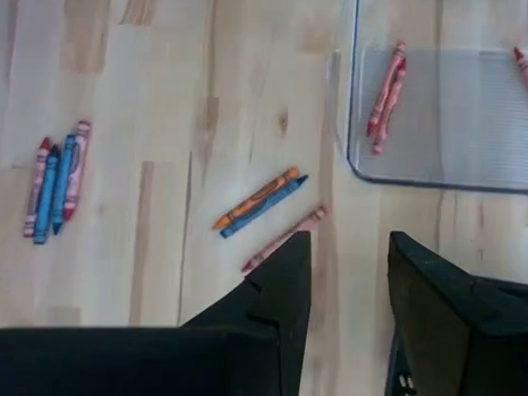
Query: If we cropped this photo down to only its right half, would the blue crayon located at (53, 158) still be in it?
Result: No
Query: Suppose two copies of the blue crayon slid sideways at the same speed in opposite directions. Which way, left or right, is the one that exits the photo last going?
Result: Right
